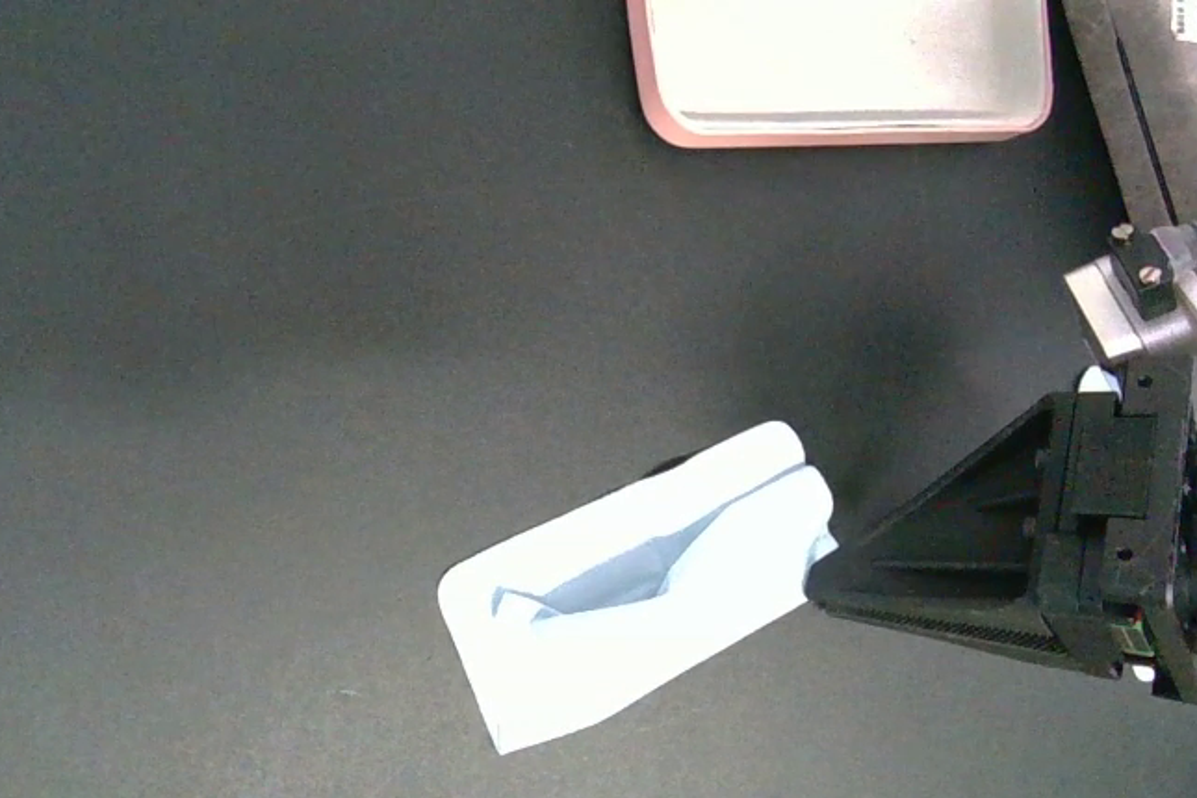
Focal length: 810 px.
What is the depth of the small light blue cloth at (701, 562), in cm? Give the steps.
Physical span: about 13.3 cm
Opposite edges: (467, 670), (830, 504)
Span in the image = sqrt((830 - 467)^2 + (670 - 504)^2) = 399 px
Depth = focal length * physical span / span in the image = 810 * 13.3 / 399 = 27.0 cm
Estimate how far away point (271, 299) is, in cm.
22.1
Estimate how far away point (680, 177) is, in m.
0.26
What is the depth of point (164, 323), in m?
0.21
